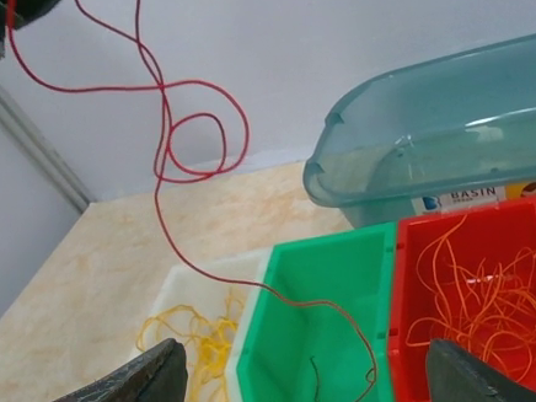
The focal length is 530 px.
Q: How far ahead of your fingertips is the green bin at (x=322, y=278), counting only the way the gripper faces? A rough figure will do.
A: 24 centimeters
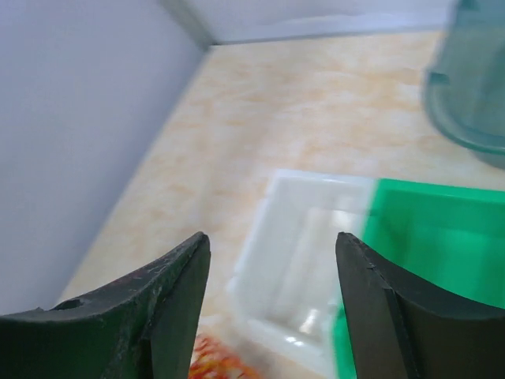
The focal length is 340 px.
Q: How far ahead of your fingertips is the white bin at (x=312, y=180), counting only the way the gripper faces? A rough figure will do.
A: 16 centimeters
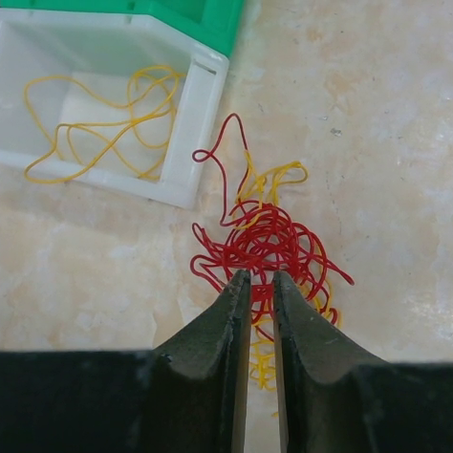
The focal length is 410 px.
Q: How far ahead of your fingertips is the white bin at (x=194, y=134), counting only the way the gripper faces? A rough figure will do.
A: 17 centimeters
